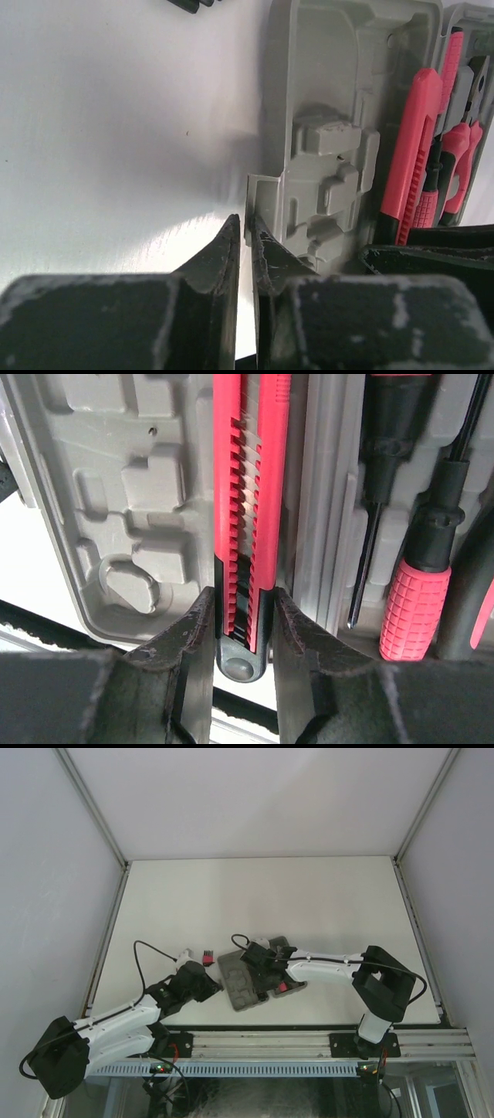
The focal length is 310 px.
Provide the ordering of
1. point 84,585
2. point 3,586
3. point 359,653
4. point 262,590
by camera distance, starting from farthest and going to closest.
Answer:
point 3,586, point 84,585, point 262,590, point 359,653

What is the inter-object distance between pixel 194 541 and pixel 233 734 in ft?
0.57

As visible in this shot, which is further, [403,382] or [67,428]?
[67,428]

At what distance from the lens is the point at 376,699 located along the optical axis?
36 millimetres

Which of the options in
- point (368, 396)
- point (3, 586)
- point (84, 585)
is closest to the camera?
point (368, 396)

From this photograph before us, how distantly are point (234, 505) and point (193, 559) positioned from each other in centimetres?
5.4

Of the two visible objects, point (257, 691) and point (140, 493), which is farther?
point (257, 691)

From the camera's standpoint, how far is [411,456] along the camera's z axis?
111mm

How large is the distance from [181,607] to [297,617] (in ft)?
0.31

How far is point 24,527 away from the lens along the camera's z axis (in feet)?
0.60

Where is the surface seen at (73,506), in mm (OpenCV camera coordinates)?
(-87, -26, 155)

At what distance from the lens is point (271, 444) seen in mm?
99

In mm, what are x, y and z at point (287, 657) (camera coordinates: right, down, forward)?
(11, 26, 83)

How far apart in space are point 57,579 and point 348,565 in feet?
0.58

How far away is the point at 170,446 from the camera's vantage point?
0.13 metres

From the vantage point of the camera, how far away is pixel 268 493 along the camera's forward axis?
0.11 meters

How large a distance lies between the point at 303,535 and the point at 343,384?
0.178 feet

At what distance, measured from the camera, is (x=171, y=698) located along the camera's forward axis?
0.174ft

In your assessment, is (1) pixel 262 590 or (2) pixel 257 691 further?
(2) pixel 257 691

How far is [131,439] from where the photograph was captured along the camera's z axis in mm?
134

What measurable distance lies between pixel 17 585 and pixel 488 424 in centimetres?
26.4

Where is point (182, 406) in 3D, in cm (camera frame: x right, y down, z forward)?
(-2.5, -5.9, 12.1)

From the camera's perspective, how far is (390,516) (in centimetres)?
11.8
